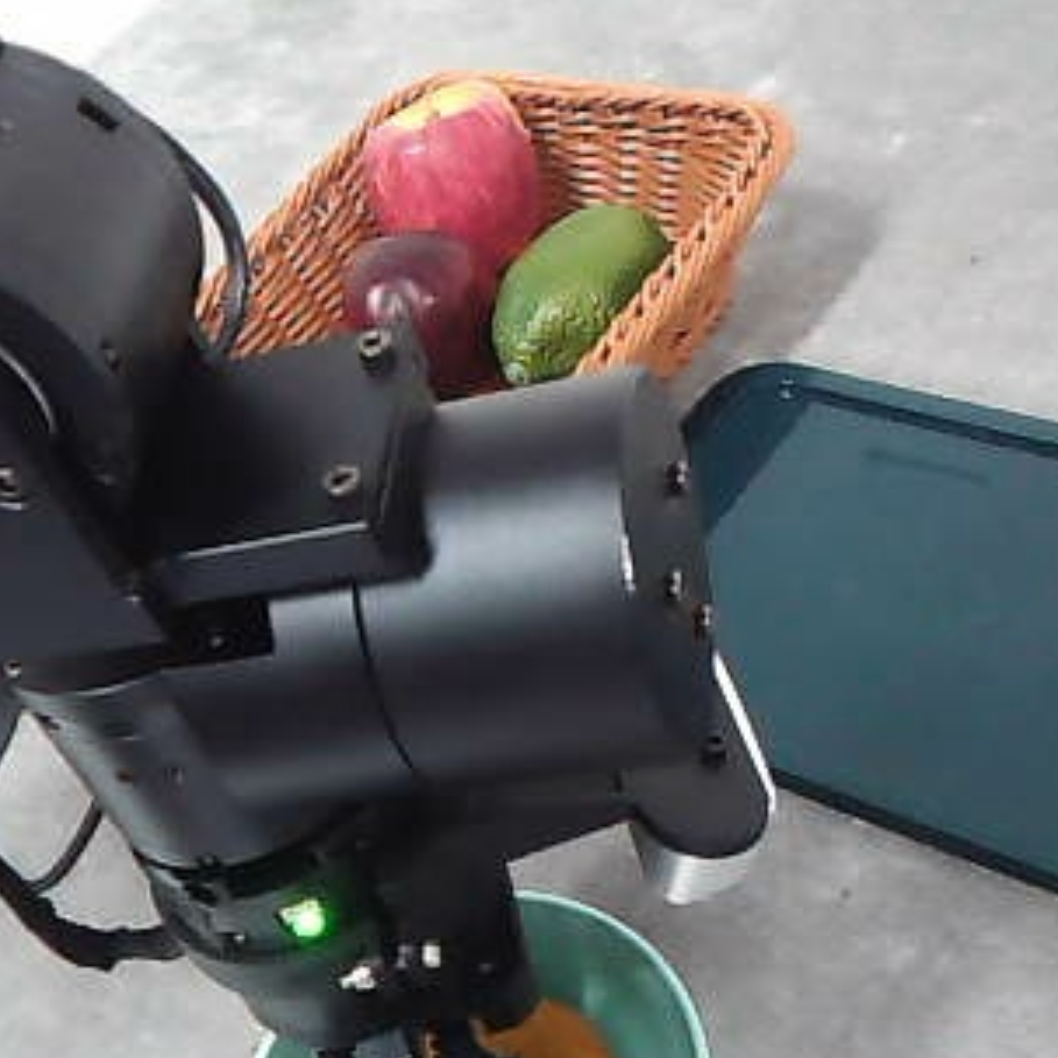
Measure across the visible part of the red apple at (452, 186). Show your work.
Actual size ≈ 6.4 cm
Edges: (381, 222), (531, 148)
Size in pixels = √((531 − 381)² + (222 − 148)²) = 167 px
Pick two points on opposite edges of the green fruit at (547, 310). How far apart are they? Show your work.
Actual size ≈ 7.3 cm
Edges: (499, 367), (633, 211)
Size in pixels = √((633 − 499)² + (367 − 211)²) = 206 px
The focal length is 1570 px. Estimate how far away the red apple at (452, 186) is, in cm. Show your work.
Depth = focal length × actual size / size in pixels = 1570 × 6.4 / 167 = 60.2 cm
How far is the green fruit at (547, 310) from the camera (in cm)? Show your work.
Depth = focal length × actual size / size in pixels = 1570 × 7.3 / 206 = 55.6 cm
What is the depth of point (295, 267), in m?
0.63
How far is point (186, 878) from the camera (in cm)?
28.4
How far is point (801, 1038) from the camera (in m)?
0.42
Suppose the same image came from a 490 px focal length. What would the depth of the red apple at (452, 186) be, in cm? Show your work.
Depth = focal length × actual size / size in pixels = 490 × 6.4 / 167 = 18.8 cm
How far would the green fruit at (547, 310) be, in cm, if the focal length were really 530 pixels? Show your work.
Depth = focal length × actual size / size in pixels = 530 × 7.3 / 206 = 18.8 cm
